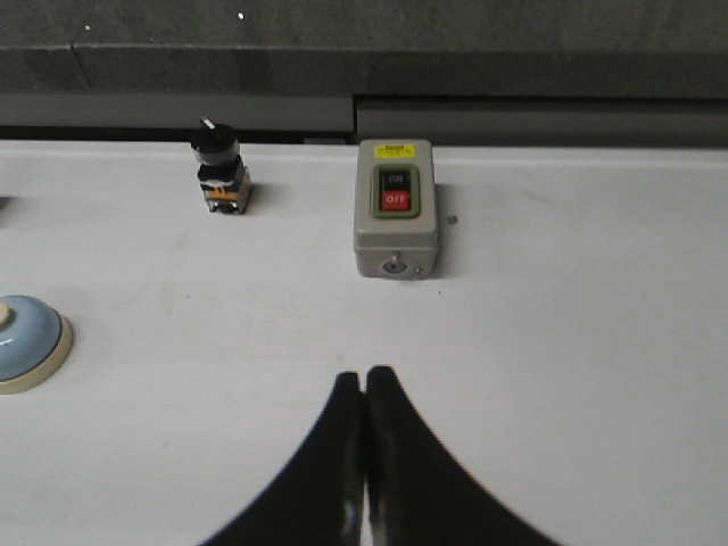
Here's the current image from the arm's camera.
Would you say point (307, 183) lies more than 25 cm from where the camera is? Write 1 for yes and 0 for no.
1
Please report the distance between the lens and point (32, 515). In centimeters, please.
31.1
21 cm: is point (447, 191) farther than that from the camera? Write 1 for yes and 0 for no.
1
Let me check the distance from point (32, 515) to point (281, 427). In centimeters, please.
14.2
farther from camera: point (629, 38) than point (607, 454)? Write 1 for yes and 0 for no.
1
